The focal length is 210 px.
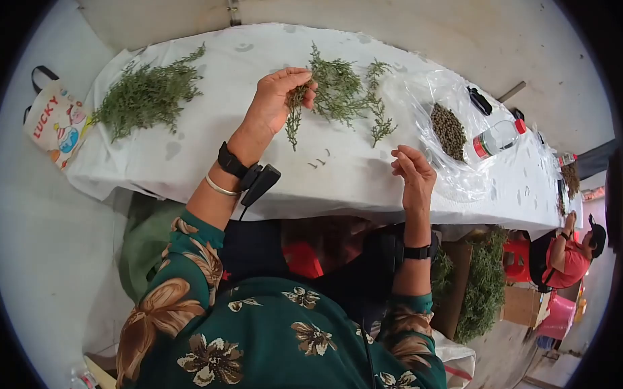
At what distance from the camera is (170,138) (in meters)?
0.38

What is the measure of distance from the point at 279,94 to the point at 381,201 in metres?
0.28

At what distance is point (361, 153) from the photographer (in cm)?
41.8

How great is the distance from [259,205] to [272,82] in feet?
1.04

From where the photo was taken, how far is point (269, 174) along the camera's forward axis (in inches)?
11.60

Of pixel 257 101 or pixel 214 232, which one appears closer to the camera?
pixel 257 101

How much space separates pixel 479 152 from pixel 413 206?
27.2cm

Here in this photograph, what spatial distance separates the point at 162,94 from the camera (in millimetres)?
349

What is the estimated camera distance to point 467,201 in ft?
1.39

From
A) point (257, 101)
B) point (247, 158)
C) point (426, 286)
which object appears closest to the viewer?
point (257, 101)

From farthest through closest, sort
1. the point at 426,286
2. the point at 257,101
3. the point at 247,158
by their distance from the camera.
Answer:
the point at 426,286 → the point at 247,158 → the point at 257,101

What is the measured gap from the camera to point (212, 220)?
296mm

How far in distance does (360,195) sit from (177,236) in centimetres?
33.8

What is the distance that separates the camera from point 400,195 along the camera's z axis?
0.41 meters

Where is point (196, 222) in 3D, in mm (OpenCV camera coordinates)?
(-182, 44, 288)

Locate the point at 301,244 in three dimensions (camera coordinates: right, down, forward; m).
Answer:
(-0.043, 0.226, 0.911)

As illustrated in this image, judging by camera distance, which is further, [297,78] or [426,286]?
[426,286]

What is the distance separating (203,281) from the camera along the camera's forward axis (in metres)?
0.24

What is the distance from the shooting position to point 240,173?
0.29 m

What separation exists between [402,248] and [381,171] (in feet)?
0.54

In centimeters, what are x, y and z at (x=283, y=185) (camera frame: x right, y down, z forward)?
(-5.4, -1.8, 39.6)

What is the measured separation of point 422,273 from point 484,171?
0.35 m
